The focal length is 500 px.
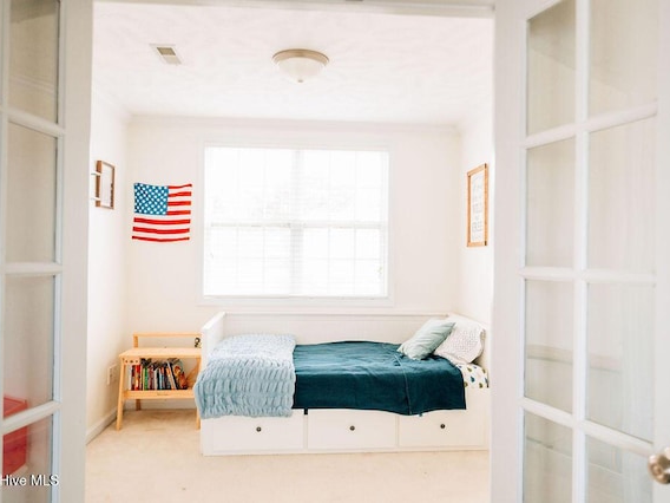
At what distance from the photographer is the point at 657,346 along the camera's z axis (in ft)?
3.05

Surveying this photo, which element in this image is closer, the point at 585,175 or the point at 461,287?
the point at 585,175

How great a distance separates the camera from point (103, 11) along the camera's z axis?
2.32 metres

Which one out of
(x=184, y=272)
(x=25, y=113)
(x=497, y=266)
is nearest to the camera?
(x=25, y=113)

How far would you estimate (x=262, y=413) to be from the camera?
121 inches

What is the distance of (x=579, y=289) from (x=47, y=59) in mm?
1341

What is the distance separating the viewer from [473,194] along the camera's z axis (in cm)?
405

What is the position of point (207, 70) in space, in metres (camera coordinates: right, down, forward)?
(-0.80, -1.12, 3.07)

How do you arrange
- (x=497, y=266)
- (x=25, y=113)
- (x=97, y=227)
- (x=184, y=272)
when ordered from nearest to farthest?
(x=25, y=113)
(x=497, y=266)
(x=97, y=227)
(x=184, y=272)

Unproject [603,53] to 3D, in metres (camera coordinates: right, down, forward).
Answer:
(0.59, -0.43, 1.10)

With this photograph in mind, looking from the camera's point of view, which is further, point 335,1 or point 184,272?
point 184,272

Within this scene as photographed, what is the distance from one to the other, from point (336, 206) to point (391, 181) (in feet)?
1.72

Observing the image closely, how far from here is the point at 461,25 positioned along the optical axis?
2.47 meters

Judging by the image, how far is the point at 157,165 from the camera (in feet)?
13.8

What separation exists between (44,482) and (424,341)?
2824 millimetres

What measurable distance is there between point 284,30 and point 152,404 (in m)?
3.14

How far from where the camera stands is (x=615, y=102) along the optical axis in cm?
106

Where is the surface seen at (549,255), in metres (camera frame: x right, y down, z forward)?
(0.52, 0.01, 1.22)

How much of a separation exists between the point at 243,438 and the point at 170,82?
94.0 inches

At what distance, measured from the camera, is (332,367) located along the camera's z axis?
11.0 feet

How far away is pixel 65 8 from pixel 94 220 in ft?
8.40

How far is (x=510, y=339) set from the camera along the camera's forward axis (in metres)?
1.29

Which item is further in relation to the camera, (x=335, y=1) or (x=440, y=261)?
(x=440, y=261)
